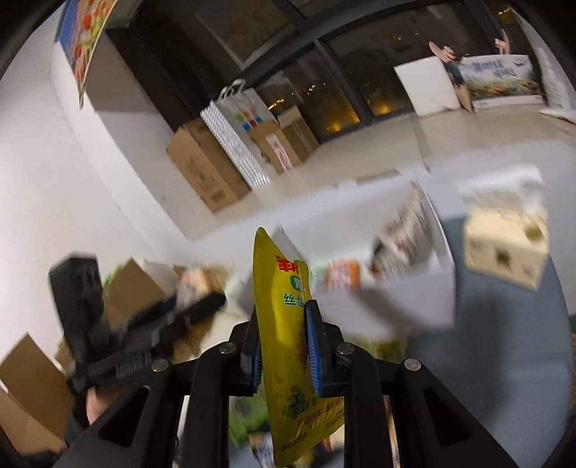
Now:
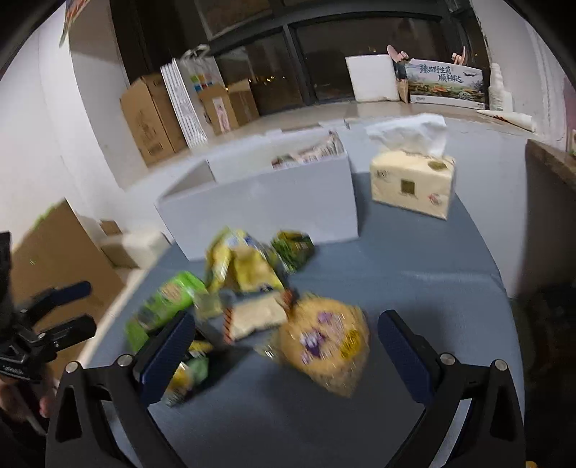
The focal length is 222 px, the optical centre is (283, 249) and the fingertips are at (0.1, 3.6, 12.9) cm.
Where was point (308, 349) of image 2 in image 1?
[397, 461]
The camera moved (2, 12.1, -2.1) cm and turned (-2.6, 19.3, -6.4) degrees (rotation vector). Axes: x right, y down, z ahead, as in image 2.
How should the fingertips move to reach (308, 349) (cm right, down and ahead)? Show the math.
Match in image 1: (397, 461)
Lens distortion: too large to triangulate
Estimated depth ≈ 17.7 cm
Right of the camera ≈ 2.1 cm
Down from the camera ≈ 8.6 cm
From the fingertips = (right, down, depth) - fingertips = (2.1, 8.6, 17.7) - (0.1, 3.6, 12.9) = (2.0, 5.0, 4.8) cm
Between the fingers? no
